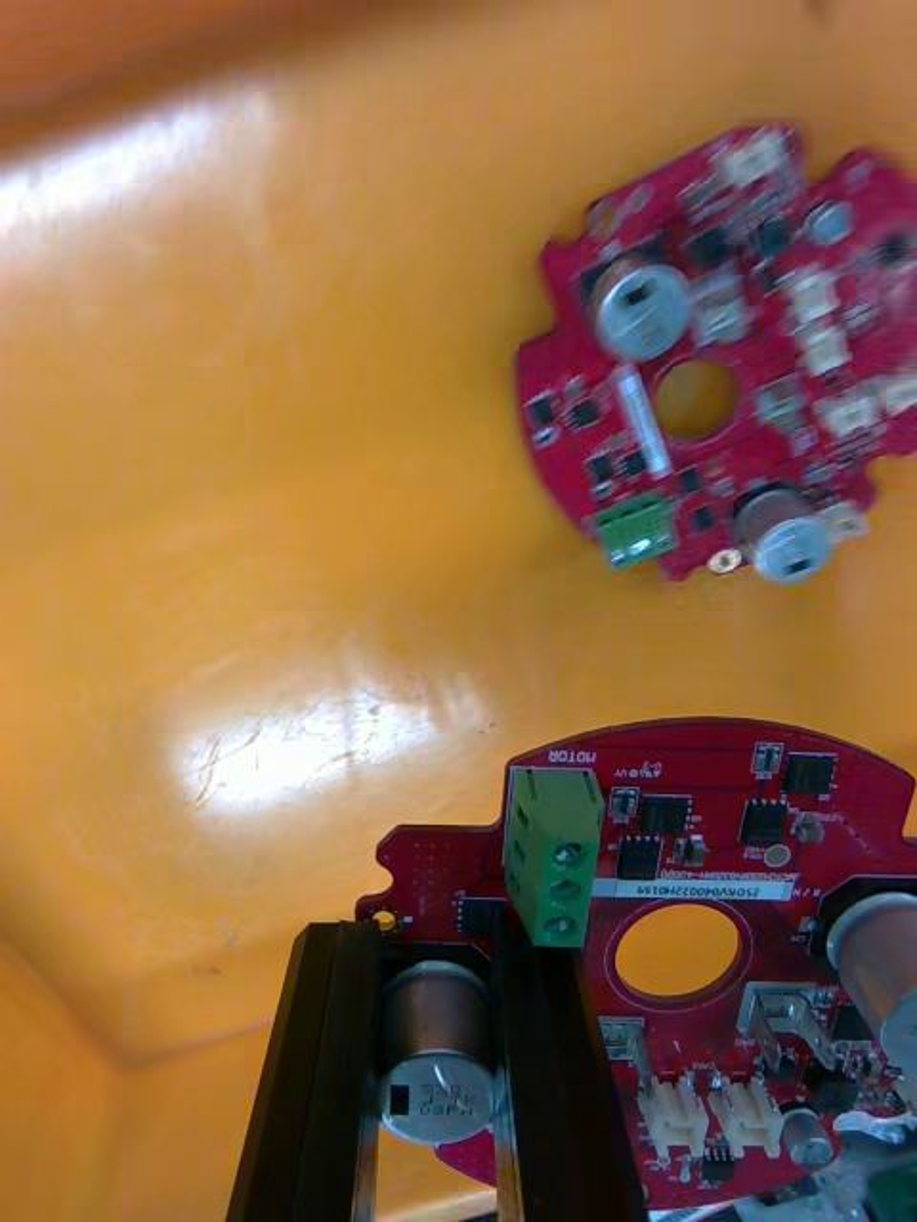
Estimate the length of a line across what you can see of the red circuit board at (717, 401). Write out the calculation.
Physical size: about 8.7 cm
Endpoints: (717, 140), (717, 552)
Apparent size = 552 - 140 = 412 px
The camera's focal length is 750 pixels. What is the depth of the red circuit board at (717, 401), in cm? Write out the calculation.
Depth = focal length * physical size / apparent size = 750 * 8.7 / 412 = 15.8 cm
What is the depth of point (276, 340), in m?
0.15
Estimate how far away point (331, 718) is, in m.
0.20
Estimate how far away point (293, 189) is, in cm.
14.0
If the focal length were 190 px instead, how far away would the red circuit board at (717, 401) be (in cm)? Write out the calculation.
Depth = focal length * physical size / apparent size = 190 * 8.7 / 412 = 4.0 cm
